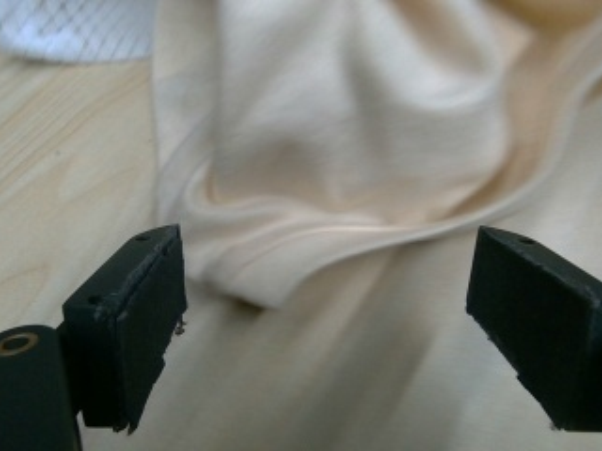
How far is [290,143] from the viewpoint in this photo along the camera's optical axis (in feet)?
0.350

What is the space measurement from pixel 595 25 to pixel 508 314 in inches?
6.30

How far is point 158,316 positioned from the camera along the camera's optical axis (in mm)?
76

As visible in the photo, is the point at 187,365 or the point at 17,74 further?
the point at 17,74

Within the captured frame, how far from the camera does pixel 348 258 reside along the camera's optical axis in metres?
0.136

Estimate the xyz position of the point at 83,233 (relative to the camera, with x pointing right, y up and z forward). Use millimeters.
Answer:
(-74, -3, 136)

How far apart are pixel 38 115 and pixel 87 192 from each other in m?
0.041

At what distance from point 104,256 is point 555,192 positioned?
0.518 ft

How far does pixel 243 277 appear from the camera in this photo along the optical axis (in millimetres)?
131

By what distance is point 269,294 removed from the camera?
13.0 cm

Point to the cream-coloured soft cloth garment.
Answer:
(345, 141)

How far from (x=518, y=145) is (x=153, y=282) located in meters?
0.139

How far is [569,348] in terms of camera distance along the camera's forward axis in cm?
6.8

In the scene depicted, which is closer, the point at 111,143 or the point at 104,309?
the point at 104,309

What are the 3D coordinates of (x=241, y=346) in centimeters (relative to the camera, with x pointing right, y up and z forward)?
(-1.8, -3.7, 12.5)

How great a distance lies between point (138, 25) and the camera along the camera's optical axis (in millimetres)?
169

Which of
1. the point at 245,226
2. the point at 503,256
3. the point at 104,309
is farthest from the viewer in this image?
the point at 245,226

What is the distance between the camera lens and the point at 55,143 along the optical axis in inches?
5.83
